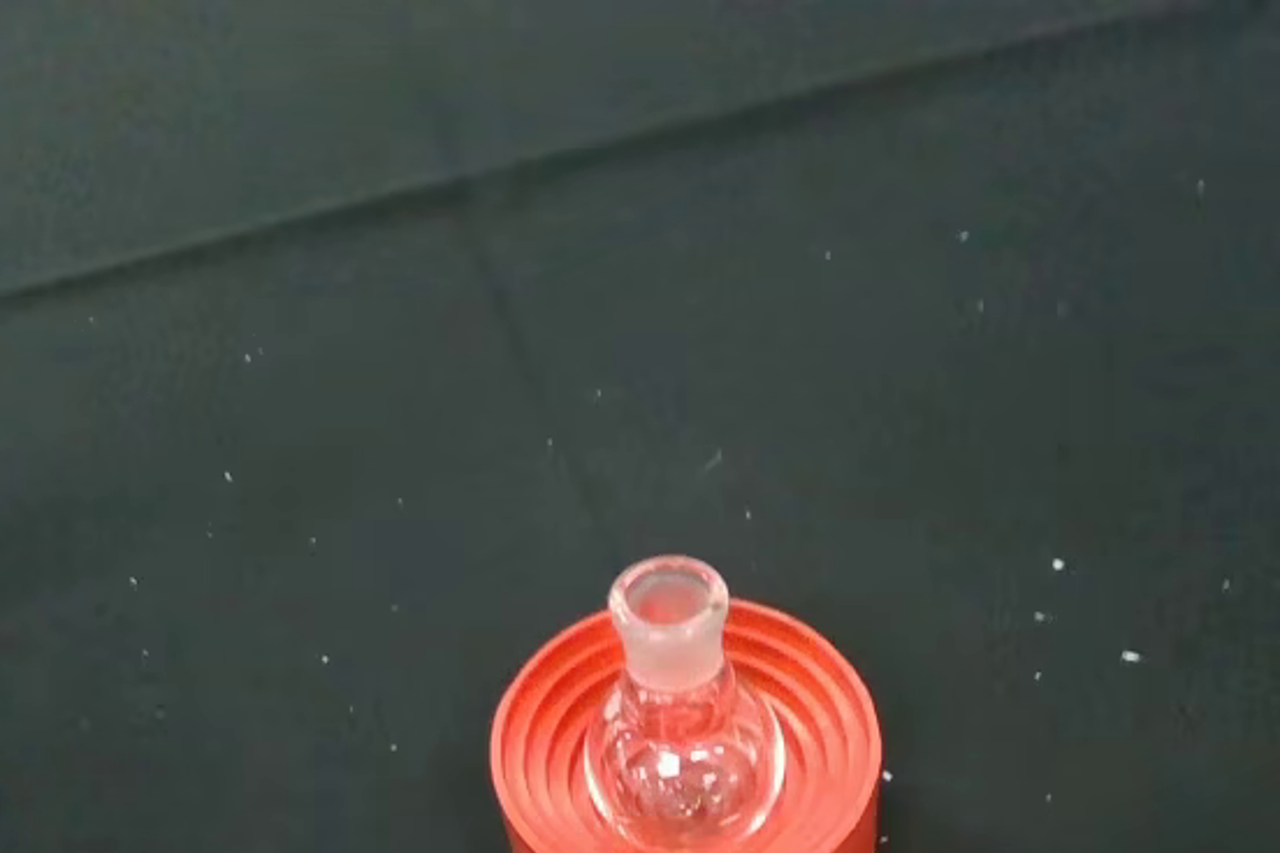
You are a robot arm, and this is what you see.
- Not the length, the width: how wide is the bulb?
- I'd say 0.038 meters.
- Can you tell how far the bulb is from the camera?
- 0.330 meters.
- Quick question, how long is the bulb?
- 0.071 meters end to end.
